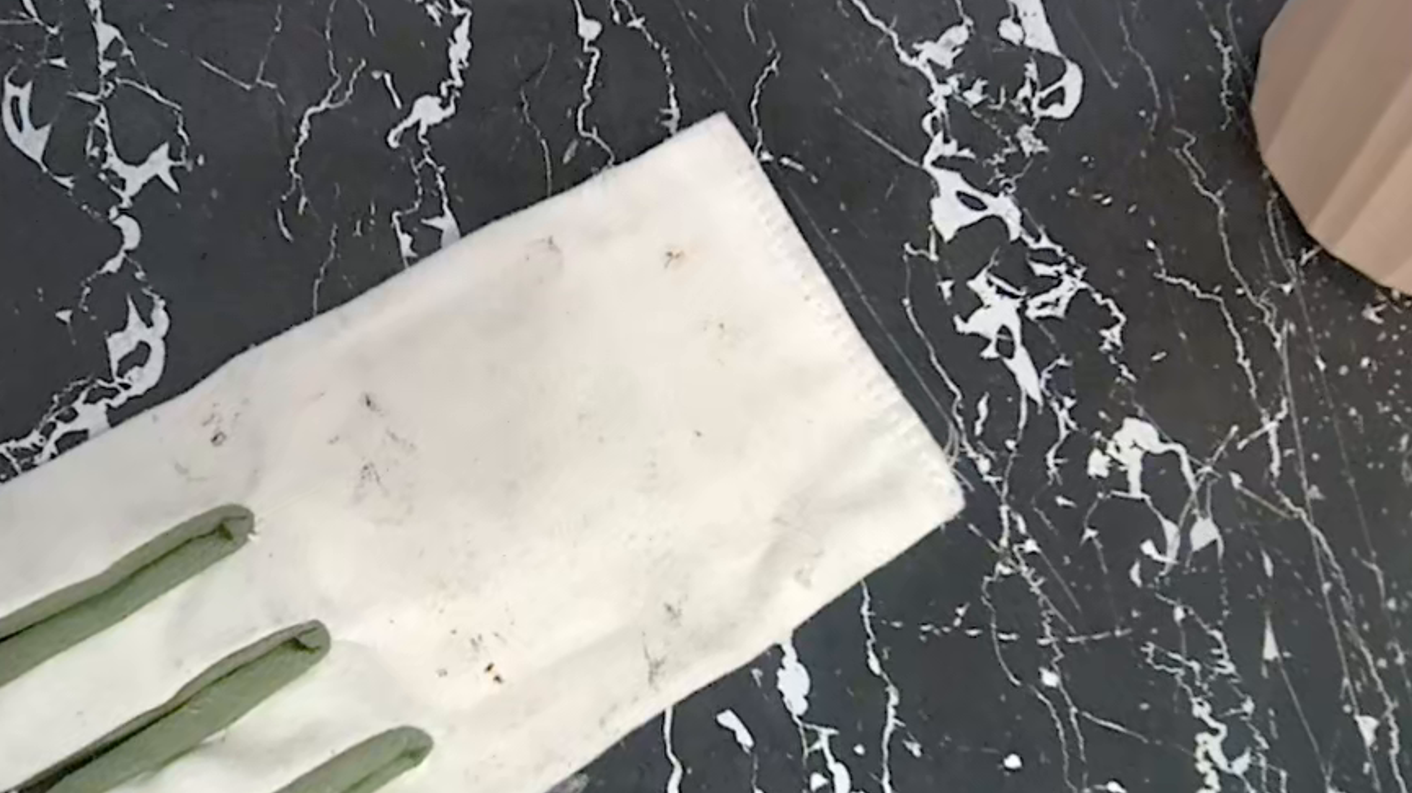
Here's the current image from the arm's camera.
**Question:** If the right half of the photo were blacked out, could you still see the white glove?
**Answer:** Yes

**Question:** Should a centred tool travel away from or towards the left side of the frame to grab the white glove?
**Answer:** Towards

